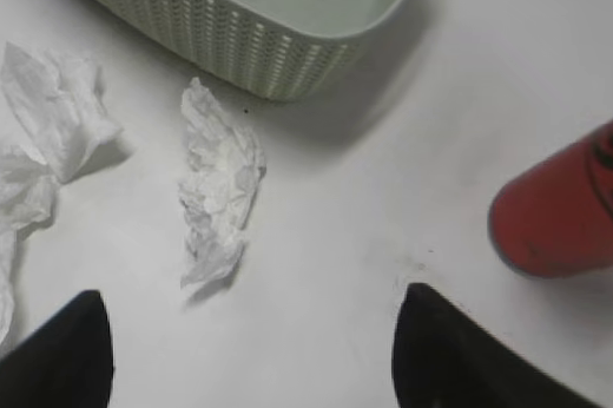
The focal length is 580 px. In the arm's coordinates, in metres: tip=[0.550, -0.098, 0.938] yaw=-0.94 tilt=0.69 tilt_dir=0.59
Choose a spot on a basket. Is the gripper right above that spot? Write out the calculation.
Basket: at (275, 24)
Spot straight below the gripper: (240, 356)
Gap right in the picture ≈ 0.012 m
Gap up in the picture ≈ 0.118 m
Picture right, in the arm's axes = (cos(yaw), sin(yaw)) = (cos(-0.94), sin(-0.94)) = (0.590, -0.808)
Picture up, in the arm's axes = (-sin(yaw), cos(yaw)) = (0.808, 0.590)
Move = gap right × picture right + gap up × picture up = 0.012 × (0.590, -0.808) + 0.118 × (0.808, 0.590) = (0.102, 0.060) m
Target = tip + move = (0.550, -0.098) + (0.102, 0.060) = (0.652, -0.038) m
Length of the move = √(0.102² + 0.060²) = 0.118 m
Lined up (within 0.02 m)? 0.118 ≥ 0.02, so no
